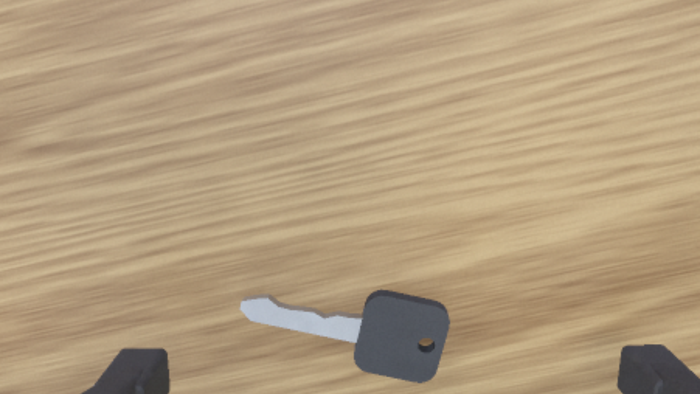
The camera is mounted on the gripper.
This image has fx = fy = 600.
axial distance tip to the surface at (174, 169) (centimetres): 2
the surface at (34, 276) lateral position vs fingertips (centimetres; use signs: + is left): 8
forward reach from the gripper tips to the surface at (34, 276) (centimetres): 2
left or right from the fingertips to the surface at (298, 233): left
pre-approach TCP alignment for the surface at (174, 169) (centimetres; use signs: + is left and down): 5, -4
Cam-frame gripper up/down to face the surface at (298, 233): up
